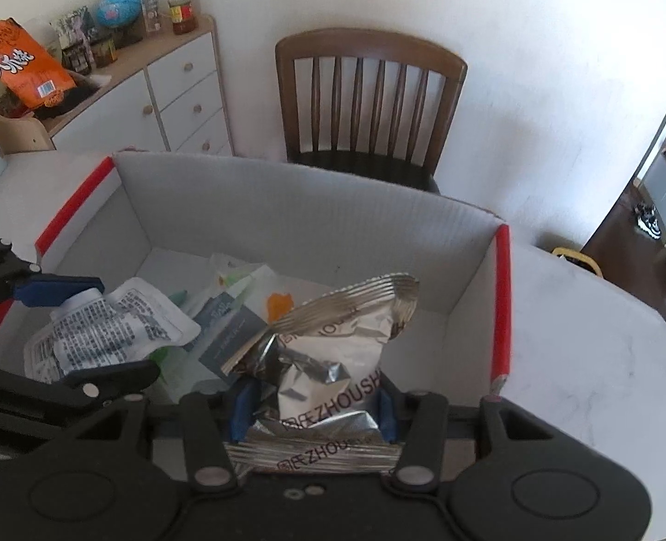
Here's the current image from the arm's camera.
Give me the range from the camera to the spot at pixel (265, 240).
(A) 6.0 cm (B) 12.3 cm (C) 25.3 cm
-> C
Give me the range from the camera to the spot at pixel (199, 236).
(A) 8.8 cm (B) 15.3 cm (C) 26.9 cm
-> C
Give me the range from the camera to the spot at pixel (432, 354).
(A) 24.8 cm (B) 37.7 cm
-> A
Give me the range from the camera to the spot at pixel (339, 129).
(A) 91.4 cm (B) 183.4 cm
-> A
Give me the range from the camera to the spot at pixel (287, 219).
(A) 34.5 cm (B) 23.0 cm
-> B
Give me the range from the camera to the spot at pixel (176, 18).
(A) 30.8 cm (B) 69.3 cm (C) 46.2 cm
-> B
